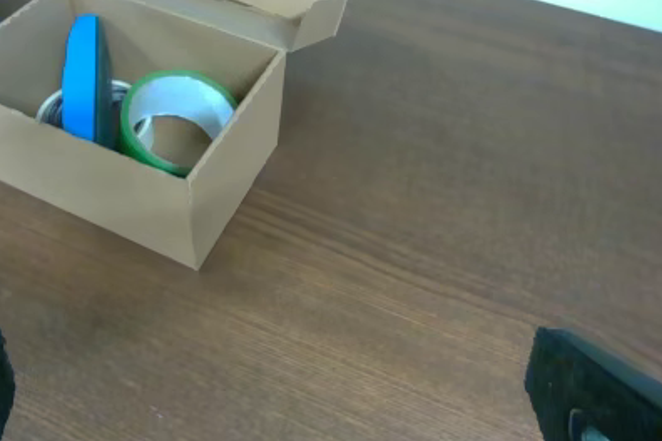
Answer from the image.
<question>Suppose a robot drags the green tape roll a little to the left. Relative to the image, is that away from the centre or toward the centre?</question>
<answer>away from the centre</answer>
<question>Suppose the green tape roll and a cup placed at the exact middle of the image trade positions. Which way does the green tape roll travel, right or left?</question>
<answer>right</answer>
